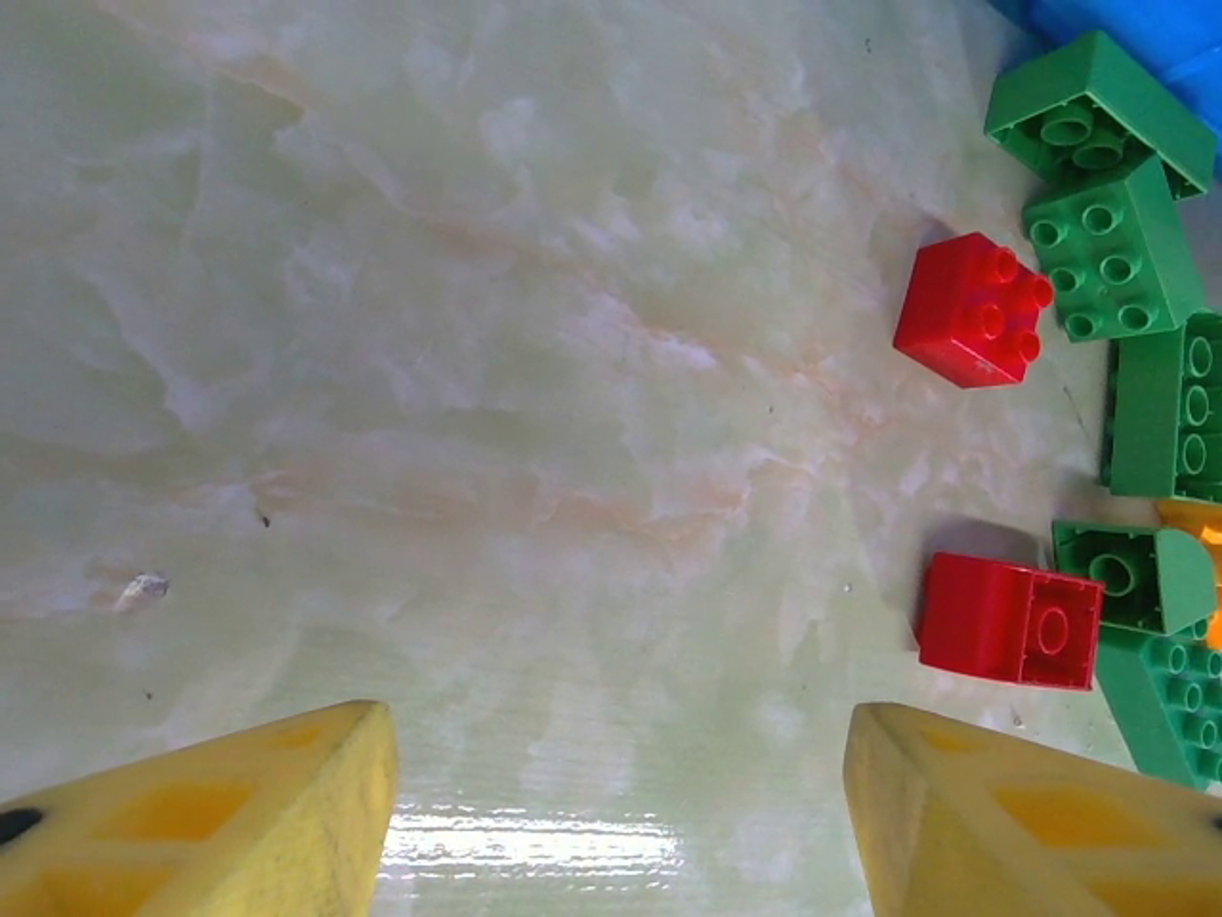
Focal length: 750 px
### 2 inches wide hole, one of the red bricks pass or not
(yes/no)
yes

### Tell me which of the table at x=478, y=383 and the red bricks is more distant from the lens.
red bricks

